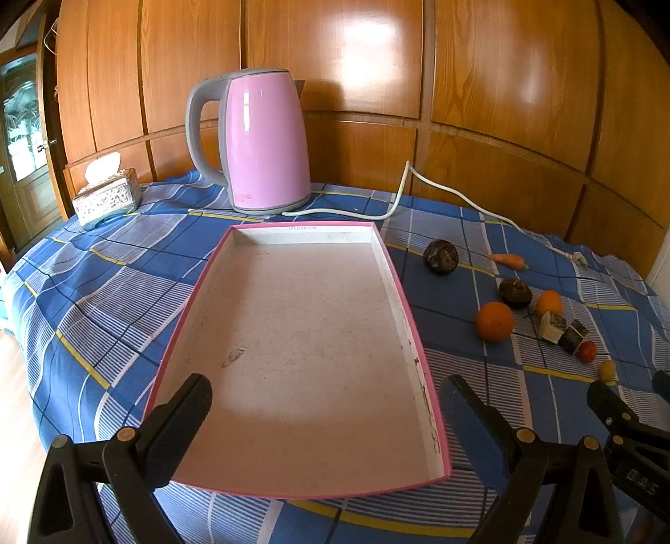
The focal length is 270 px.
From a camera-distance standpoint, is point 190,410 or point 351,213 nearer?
point 190,410

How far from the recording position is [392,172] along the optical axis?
20.52 inches

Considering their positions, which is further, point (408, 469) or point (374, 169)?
point (374, 169)

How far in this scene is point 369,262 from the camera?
1.039 ft

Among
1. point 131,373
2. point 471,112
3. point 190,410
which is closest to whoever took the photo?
point 190,410

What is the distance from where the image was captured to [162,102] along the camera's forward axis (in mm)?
538

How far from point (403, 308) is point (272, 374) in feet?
0.38

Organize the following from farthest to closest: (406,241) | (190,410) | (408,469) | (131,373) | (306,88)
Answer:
1. (306,88)
2. (406,241)
3. (131,373)
4. (408,469)
5. (190,410)

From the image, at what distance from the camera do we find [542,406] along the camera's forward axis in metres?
0.17

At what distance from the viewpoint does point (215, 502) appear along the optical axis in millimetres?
113

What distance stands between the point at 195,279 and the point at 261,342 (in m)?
0.14

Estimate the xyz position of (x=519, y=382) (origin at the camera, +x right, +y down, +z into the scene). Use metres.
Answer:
(0.169, 0.095, 0.191)

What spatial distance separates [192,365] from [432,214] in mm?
431

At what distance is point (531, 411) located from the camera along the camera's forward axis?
0.537ft

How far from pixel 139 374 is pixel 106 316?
117 mm

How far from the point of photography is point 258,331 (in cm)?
22.7

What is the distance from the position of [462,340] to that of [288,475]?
0.19 meters

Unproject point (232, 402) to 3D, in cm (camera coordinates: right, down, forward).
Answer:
(-7.4, 9.2, 17.0)

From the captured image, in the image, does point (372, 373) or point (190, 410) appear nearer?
point (190, 410)

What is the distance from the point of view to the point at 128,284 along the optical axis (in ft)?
0.93

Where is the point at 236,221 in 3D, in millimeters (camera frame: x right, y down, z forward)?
(-155, -82, 408)

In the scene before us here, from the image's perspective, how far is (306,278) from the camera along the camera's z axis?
290 millimetres

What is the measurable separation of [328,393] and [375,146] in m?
0.47
